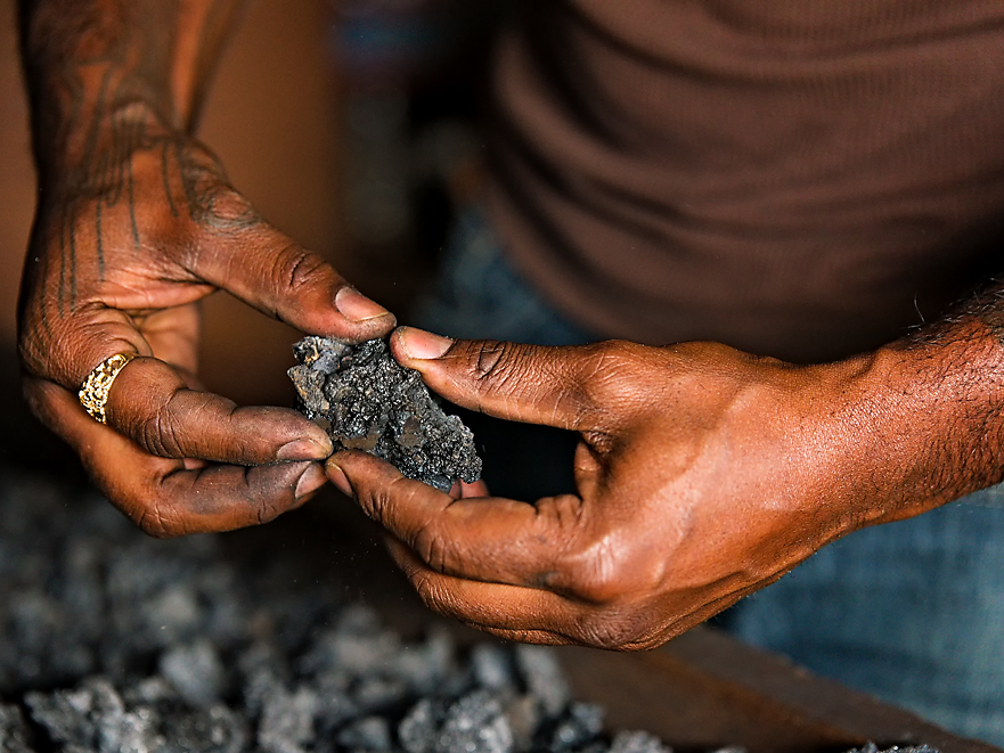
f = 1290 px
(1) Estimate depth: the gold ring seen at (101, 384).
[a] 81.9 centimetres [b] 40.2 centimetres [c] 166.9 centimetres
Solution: b
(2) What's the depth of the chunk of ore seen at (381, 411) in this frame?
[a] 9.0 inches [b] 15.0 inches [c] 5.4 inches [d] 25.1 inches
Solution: b
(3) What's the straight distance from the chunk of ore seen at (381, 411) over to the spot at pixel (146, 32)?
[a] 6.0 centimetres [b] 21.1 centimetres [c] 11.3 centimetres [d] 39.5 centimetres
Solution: b
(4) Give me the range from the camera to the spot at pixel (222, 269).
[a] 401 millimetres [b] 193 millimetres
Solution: a
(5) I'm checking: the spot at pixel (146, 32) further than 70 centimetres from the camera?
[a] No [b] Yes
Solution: a
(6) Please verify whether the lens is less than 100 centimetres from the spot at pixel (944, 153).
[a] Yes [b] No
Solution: a
